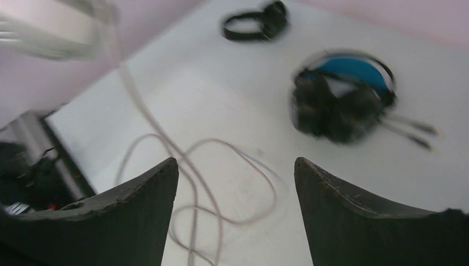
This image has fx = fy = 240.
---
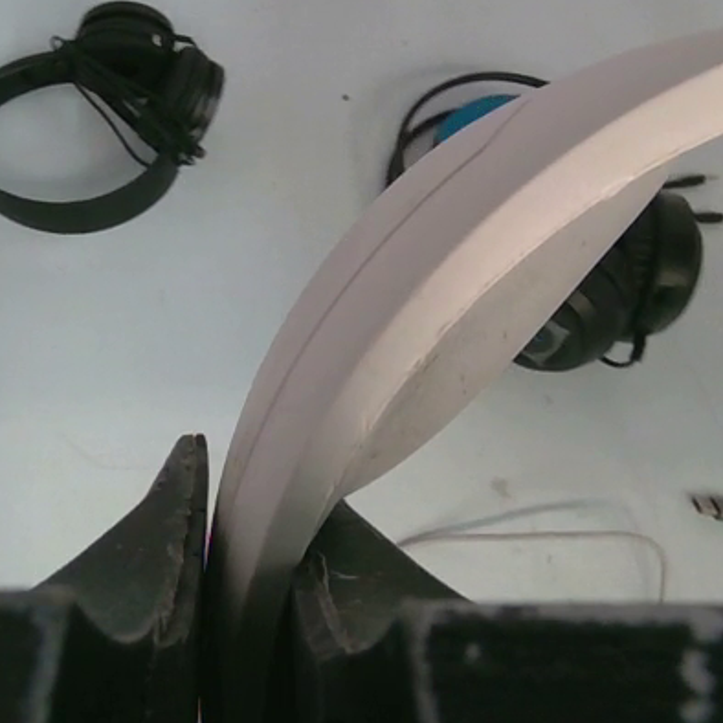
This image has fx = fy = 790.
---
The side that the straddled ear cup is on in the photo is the left.
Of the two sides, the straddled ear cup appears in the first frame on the right.
